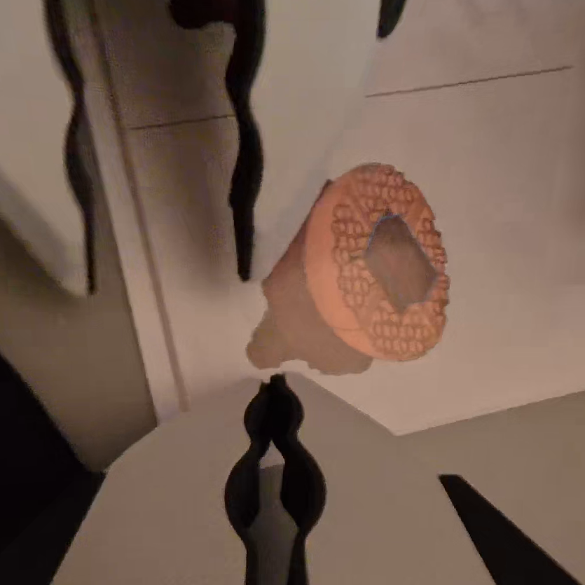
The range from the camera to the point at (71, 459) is 13.4 cm.
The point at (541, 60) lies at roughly 19.4 cm from the camera.
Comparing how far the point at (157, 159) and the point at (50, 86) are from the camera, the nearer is the point at (50, 86).
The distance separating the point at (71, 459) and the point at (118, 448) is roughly 1.3 cm.
